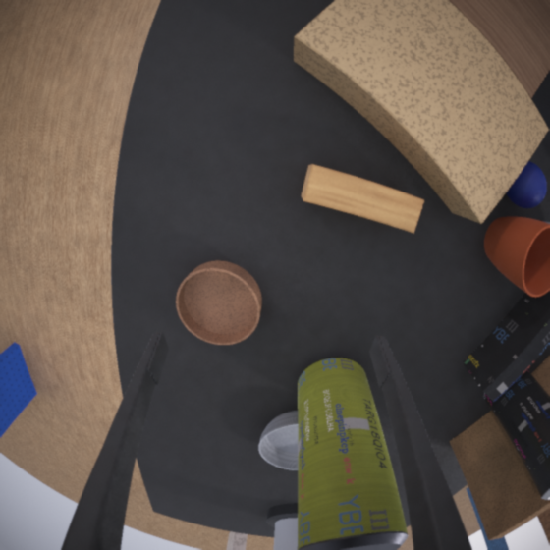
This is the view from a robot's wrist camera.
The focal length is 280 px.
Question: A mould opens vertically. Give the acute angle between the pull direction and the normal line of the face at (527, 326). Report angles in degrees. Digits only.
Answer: 90

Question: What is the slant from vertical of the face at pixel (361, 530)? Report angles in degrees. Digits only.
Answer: 2

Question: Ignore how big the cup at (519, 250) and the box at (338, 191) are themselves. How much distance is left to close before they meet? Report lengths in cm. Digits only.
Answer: 6.6

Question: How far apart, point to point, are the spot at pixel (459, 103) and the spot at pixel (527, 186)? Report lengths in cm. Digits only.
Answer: 7.1

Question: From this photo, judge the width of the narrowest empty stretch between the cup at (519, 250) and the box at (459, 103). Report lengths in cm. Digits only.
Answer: 2.5

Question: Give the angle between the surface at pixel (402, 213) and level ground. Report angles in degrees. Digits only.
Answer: 0

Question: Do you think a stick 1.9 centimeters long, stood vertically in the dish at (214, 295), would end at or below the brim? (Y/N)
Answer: N

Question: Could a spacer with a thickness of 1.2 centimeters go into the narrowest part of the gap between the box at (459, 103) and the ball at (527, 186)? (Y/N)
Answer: N

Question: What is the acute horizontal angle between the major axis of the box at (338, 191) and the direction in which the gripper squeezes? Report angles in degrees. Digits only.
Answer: 12

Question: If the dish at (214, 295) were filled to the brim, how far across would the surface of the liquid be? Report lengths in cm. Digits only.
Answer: 5.1

